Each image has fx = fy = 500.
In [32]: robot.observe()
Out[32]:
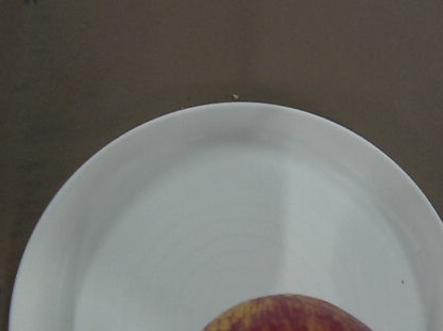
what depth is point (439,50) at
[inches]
8.7 inches

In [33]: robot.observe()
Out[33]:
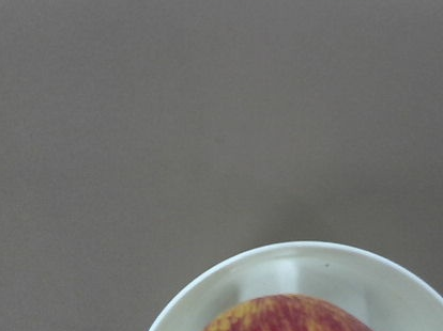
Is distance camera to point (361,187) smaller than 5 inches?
no

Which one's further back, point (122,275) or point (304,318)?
point (122,275)

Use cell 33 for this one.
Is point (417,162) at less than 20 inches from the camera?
yes

